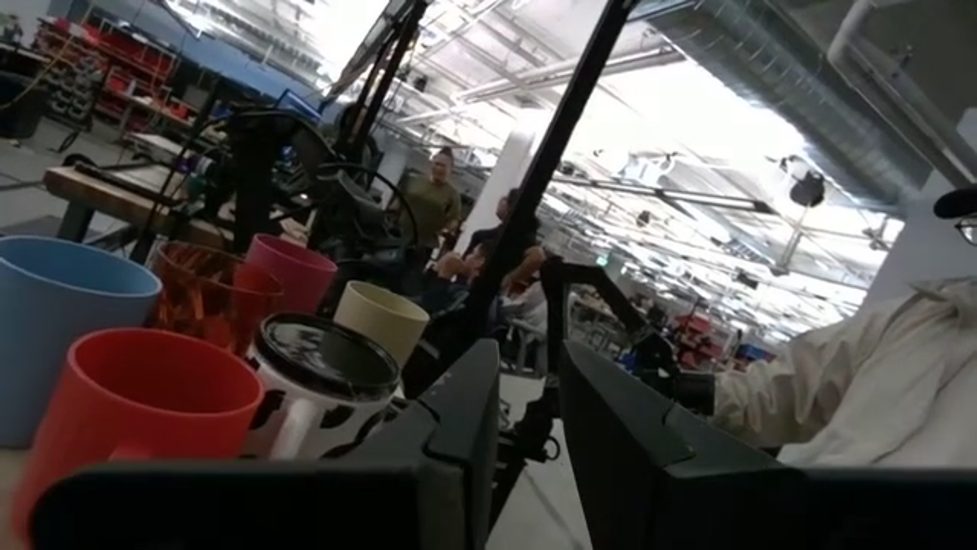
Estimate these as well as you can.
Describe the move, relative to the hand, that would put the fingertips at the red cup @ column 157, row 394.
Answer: left by 19.4 centimetres, down by 9.6 centimetres, forward by 13.4 centimetres
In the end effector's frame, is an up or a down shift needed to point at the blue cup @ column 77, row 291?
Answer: down
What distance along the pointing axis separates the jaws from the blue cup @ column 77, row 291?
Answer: around 13.5 centimetres
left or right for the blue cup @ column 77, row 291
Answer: left
